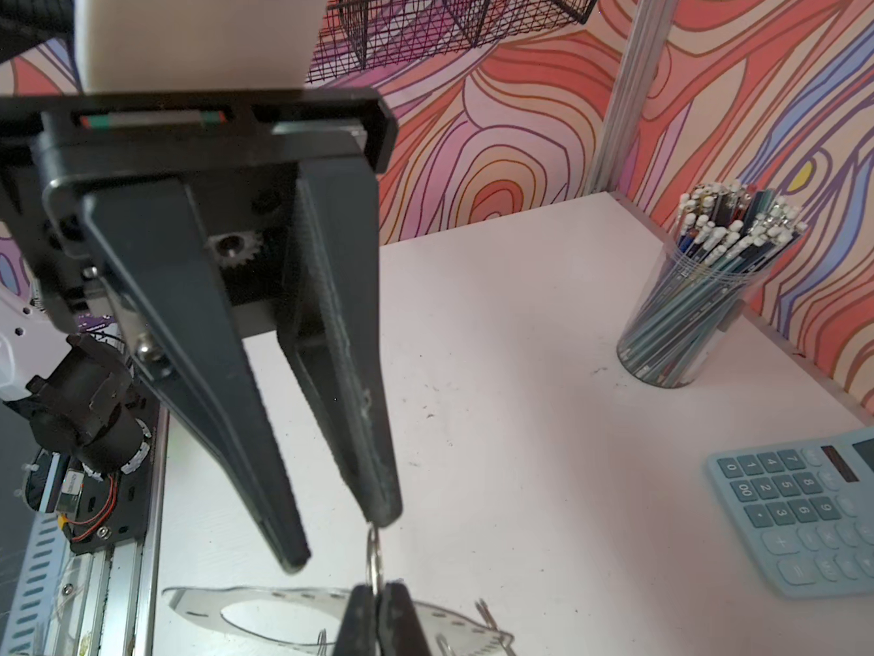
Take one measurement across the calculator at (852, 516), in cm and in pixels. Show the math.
Physical size ≈ 12.7 cm
Edges: (839, 435), (865, 592)
Size in pixels = √((865 - 839)² + (592 - 435)²) = 159 px
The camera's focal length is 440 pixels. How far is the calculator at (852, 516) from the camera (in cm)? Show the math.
Depth = focal length × physical size / size in pixels = 440 × 12.7 / 159 = 35.1 cm
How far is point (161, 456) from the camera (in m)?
0.485
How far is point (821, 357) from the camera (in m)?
0.504
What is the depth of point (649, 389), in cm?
48.9
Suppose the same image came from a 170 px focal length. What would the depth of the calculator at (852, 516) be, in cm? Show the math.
Depth = focal length × physical size / size in pixels = 170 × 12.7 / 159 = 13.6 cm
